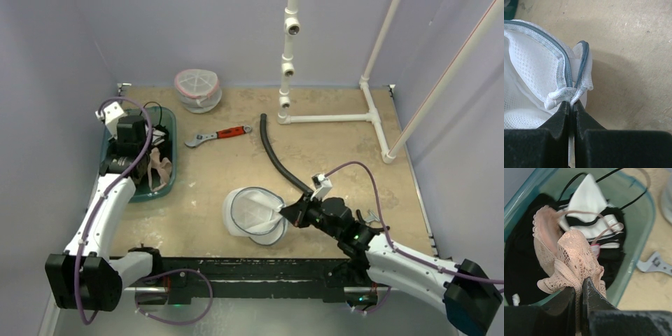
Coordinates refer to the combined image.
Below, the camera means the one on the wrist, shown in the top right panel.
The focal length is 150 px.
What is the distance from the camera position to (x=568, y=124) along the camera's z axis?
0.276 ft

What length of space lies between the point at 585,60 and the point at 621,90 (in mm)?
82

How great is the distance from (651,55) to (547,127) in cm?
15.5

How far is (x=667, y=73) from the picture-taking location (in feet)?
0.576

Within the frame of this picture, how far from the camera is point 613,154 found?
0.031 m

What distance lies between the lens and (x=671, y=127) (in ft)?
0.548

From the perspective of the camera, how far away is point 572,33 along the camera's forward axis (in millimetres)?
269

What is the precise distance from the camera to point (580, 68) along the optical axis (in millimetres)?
138

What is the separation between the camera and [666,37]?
180 millimetres

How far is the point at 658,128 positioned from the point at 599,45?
0.136 m

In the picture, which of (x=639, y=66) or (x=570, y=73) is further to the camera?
(x=639, y=66)

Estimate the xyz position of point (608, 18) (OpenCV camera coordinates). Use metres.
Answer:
(0.030, -0.096, 0.228)

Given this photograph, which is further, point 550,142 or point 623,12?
point 623,12

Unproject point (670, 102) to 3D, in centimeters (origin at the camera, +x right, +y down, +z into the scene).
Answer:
(8.8, 2.0, 17.0)

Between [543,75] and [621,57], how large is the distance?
0.112m

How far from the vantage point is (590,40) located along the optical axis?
244 mm

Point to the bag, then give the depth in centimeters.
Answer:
(567, 93), 12.9 centimeters

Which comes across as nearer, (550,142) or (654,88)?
(550,142)
